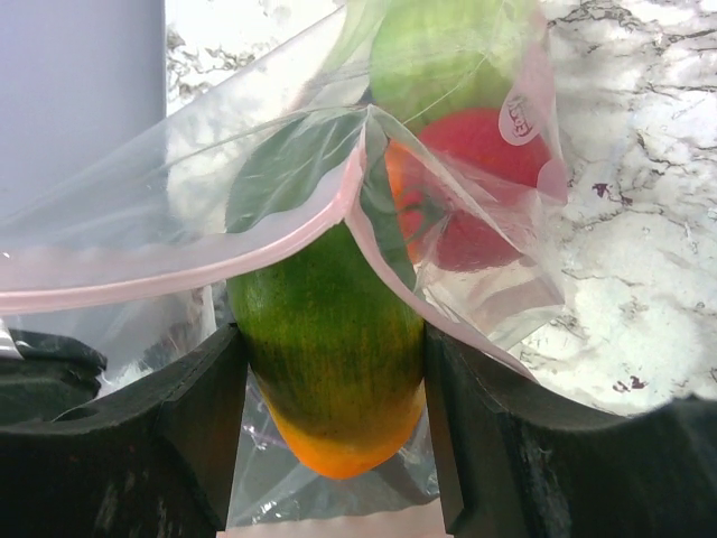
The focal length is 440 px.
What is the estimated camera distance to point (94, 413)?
0.248 ft

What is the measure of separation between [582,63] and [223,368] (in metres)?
0.284

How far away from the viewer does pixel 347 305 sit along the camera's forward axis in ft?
0.374

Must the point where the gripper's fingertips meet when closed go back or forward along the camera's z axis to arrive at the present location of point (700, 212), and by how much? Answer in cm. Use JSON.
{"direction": "forward", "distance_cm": 10.6}

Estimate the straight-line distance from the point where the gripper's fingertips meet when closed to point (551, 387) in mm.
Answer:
256

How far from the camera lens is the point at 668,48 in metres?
0.245

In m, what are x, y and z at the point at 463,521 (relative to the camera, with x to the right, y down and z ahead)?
(0.021, 0.052, 0.091)

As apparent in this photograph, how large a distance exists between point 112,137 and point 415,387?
0.603 metres

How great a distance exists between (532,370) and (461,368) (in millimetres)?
281

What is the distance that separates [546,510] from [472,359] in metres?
0.047

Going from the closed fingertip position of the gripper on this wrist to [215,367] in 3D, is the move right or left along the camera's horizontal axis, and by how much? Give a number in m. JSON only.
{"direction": "left", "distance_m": 0.028}

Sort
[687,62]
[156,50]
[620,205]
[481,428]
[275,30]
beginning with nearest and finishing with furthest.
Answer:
1. [481,428]
2. [687,62]
3. [620,205]
4. [275,30]
5. [156,50]

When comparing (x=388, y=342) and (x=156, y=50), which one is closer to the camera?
(x=388, y=342)

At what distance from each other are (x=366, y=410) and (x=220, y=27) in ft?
1.573

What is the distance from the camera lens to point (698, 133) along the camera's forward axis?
0.810 feet

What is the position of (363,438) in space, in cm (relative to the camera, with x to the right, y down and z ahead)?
(0.0, 4.9, 12.9)

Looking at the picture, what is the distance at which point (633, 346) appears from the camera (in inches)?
11.69

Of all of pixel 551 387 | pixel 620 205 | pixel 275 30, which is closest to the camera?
pixel 620 205

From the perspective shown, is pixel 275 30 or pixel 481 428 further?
pixel 275 30

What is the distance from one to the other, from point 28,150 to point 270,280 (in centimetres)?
56.2

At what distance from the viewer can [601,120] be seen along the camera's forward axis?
274 mm

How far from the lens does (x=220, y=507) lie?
0.324 ft

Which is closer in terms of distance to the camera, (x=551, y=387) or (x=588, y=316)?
(x=588, y=316)

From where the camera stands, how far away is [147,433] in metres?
0.068

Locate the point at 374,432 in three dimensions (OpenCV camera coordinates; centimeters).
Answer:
(0.4, 4.7, 12.9)

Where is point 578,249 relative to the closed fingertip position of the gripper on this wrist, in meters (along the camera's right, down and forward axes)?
(0.156, -0.035, 0.153)

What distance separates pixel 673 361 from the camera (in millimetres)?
284
